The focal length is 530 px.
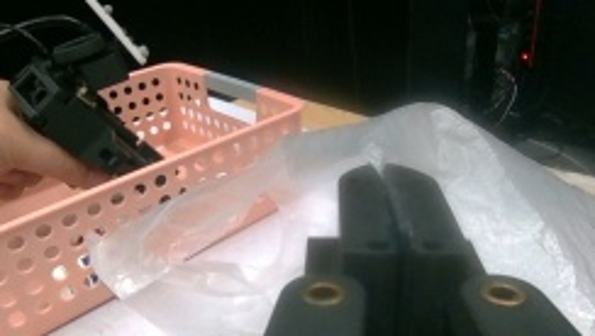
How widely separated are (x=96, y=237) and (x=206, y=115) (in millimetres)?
218

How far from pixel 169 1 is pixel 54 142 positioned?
1.048 metres

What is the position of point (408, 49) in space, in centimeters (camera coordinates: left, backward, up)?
(-32.1, -151.4, 33.8)

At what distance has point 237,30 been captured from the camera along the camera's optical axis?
4.920 ft

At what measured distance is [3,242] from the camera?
11.58 inches

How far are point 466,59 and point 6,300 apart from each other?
169.4 centimetres

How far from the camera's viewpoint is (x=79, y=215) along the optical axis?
320mm

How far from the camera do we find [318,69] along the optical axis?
159.3cm

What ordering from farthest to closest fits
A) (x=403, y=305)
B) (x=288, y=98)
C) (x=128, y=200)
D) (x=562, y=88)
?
(x=562, y=88)
(x=288, y=98)
(x=128, y=200)
(x=403, y=305)

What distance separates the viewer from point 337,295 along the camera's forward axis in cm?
7.2

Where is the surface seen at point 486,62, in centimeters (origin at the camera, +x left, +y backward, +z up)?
(-69.0, -189.7, 38.6)

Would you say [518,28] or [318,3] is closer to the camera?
[318,3]

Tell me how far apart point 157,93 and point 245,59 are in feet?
3.331

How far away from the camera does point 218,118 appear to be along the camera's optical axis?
20.03 inches

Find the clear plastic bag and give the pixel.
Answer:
(557, 220)

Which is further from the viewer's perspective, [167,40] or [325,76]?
[325,76]

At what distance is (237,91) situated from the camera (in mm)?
473

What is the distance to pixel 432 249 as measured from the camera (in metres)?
0.078
